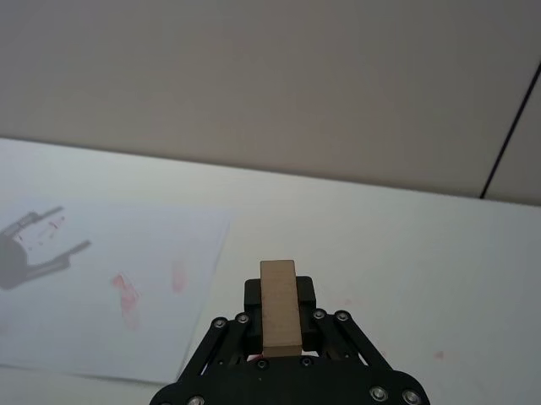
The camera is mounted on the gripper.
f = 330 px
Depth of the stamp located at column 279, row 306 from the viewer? 14.7cm
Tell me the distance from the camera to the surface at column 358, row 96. 38.0cm
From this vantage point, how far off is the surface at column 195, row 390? 10.1cm
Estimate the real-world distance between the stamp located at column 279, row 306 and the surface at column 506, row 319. 26.1cm
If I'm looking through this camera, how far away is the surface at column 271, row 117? 41.8cm
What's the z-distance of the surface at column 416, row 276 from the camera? 32.7cm
